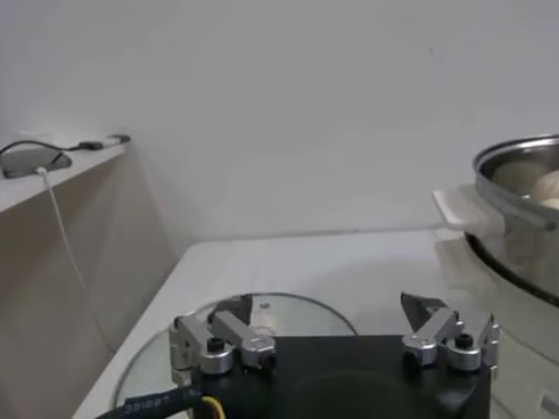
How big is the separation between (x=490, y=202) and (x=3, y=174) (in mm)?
595

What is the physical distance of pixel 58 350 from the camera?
3.035ft

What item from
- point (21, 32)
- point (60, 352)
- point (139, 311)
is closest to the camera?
point (21, 32)

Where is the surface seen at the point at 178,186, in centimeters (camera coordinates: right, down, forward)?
(-19.3, -4.5, 73.8)

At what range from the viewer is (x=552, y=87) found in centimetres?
59.1

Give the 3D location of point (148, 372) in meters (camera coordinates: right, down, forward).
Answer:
(-0.156, 0.196, 0.458)

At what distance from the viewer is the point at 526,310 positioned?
0.279 m

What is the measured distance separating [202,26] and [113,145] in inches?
10.02

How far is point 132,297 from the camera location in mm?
846

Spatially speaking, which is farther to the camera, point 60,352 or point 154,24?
point 60,352

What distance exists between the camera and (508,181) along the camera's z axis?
1.351 ft

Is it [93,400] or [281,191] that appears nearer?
[93,400]

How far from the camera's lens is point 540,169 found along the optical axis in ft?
1.368

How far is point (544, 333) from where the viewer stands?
0.886 ft

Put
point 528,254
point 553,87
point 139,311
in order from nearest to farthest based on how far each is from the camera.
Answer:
1. point 528,254
2. point 553,87
3. point 139,311

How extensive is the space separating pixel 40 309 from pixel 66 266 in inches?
5.57

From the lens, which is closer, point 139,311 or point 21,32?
point 21,32

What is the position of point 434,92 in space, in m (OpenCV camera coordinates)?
(0.265, -0.199, 0.618)

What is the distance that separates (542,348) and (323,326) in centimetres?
25.8

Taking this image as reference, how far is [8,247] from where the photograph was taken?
827 millimetres

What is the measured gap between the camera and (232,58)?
2.101ft

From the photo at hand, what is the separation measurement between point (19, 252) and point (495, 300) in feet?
2.952

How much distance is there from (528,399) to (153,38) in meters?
0.708
